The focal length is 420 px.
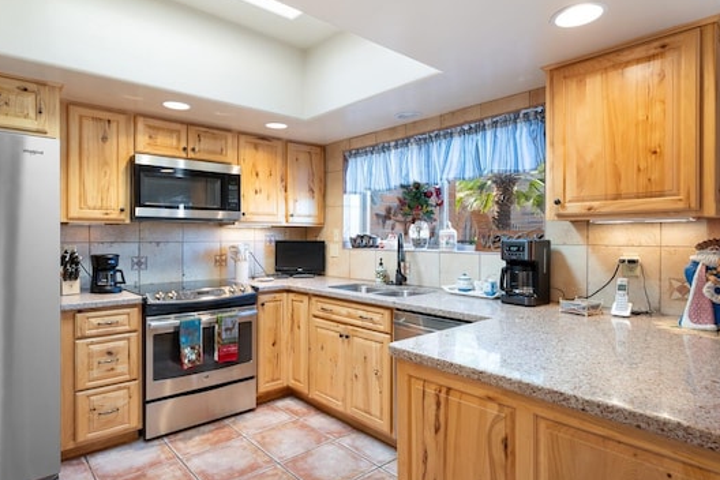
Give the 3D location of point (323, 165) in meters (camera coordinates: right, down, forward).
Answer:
(-0.35, -0.70, 3.92)

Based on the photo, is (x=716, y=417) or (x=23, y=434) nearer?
(x=716, y=417)

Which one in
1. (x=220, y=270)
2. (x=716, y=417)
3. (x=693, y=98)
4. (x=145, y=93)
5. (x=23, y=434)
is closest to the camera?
(x=716, y=417)

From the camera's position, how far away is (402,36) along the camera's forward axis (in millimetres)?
1776

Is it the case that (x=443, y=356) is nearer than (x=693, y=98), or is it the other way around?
(x=443, y=356)

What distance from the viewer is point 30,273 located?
199cm

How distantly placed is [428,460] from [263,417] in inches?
72.9

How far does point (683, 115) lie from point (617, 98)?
10.2 inches

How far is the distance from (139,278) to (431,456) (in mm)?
2592

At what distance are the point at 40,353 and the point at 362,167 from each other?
2.52 meters

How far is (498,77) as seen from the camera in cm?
225

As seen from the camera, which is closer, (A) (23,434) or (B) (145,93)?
(A) (23,434)

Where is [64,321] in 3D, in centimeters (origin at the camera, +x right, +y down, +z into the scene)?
(-165, 45, 229)

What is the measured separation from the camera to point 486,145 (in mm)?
2708

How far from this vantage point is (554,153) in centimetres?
204

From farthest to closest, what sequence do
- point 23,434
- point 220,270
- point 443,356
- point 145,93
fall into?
point 220,270 > point 145,93 > point 23,434 > point 443,356

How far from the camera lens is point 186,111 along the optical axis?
2.79 metres

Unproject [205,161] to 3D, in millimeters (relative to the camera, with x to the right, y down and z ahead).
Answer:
(-1166, -589, 3098)

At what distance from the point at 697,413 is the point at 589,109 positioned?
4.60 ft

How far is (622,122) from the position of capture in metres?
1.81

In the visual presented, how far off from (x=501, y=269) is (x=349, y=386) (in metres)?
1.22

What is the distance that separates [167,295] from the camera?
2673mm

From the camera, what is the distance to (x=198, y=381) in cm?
273
